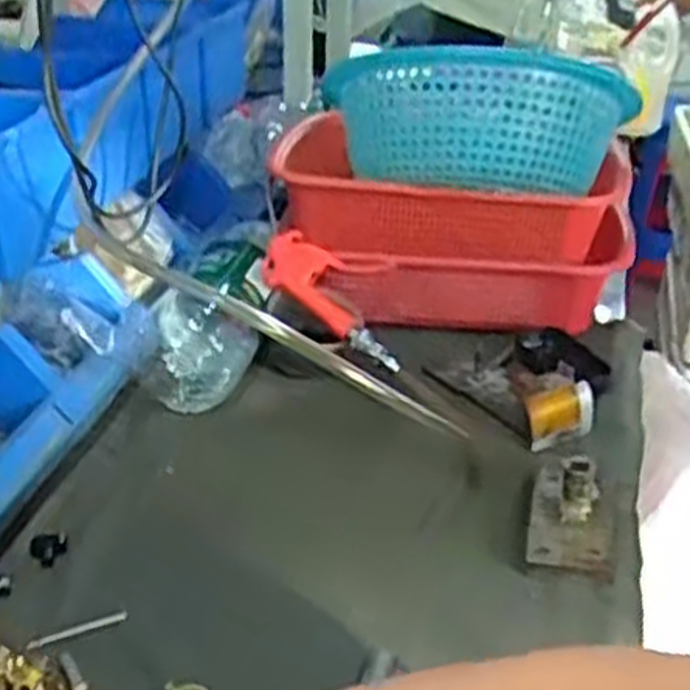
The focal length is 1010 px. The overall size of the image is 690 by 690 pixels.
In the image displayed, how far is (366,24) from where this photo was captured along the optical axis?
7.049 feet

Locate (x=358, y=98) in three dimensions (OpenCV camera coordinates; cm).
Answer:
(1.3, -23.3, 99.0)

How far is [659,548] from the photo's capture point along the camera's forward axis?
1.507m

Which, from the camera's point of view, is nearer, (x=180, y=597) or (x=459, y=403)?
(x=180, y=597)

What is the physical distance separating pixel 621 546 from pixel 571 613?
3.57 inches

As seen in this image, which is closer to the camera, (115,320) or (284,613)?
(284,613)

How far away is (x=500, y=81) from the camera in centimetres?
92.9

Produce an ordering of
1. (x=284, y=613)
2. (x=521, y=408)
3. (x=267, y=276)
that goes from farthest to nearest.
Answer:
(x=267, y=276)
(x=521, y=408)
(x=284, y=613)

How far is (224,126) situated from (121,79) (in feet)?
1.136

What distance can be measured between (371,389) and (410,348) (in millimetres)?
309

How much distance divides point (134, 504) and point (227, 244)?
1.094ft

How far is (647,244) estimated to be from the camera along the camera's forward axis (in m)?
2.708

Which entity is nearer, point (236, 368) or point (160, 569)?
point (160, 569)

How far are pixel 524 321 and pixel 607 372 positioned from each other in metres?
0.125

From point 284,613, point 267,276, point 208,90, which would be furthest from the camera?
point 208,90

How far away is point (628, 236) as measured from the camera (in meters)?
1.026

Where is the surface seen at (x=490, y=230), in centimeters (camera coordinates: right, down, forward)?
(13.8, -10.8, 98.2)

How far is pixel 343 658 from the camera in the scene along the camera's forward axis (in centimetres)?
65.2

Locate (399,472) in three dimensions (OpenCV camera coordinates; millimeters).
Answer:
(45, 107, 845)

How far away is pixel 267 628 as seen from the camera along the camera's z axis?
2.224 feet

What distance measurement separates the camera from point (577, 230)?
3.162ft

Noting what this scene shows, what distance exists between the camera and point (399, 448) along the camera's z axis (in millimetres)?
865

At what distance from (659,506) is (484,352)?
0.627m
